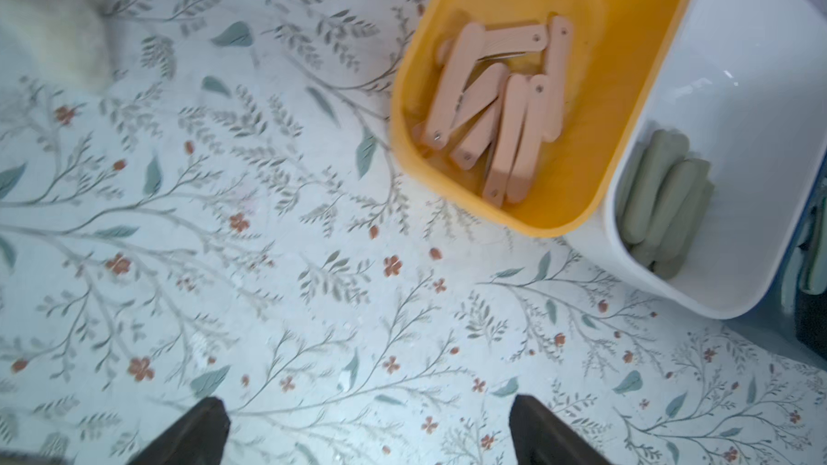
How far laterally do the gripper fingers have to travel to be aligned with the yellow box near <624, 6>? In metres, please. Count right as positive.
0.211
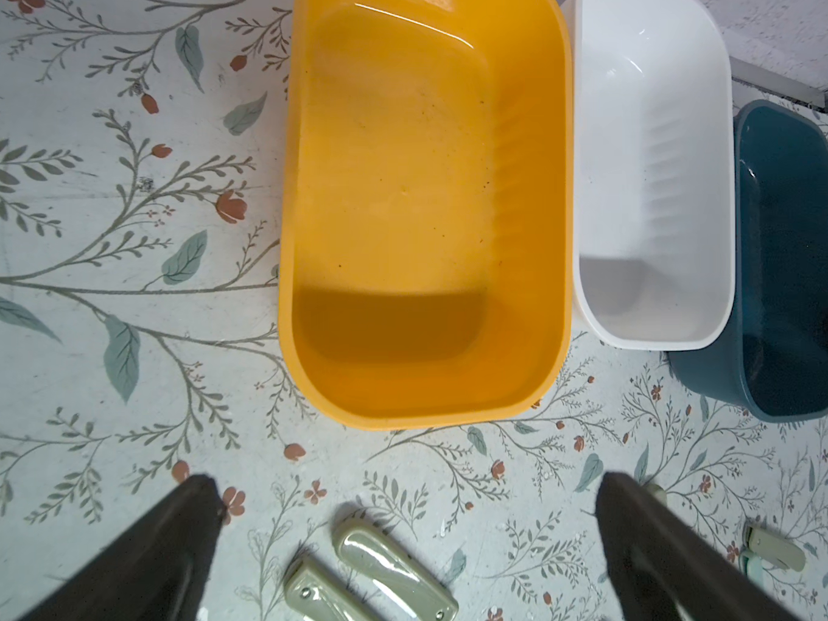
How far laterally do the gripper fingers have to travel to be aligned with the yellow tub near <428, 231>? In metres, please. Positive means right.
0.006
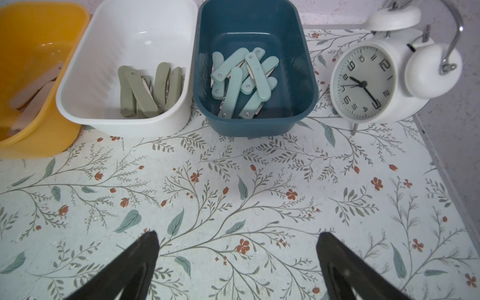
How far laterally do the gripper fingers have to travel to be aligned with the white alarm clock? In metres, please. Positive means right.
0.172
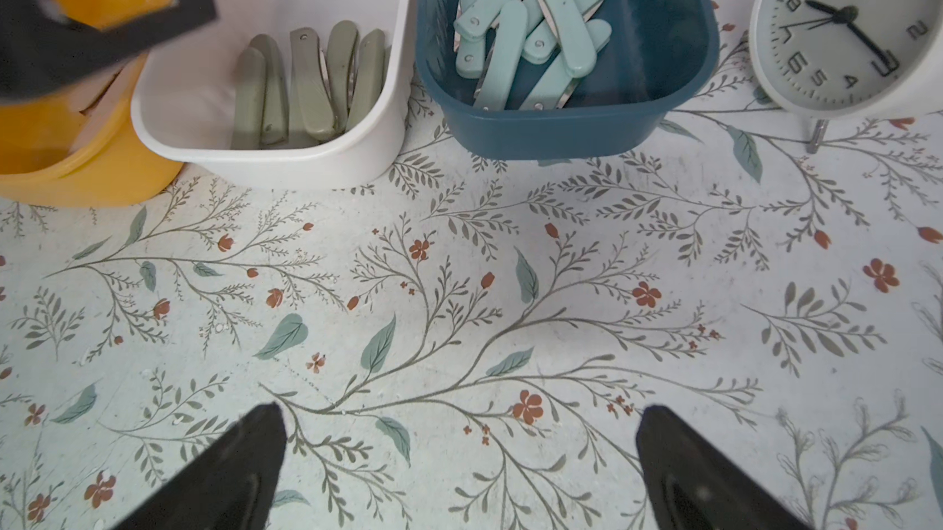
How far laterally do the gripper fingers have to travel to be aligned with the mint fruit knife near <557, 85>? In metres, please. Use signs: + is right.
0.065
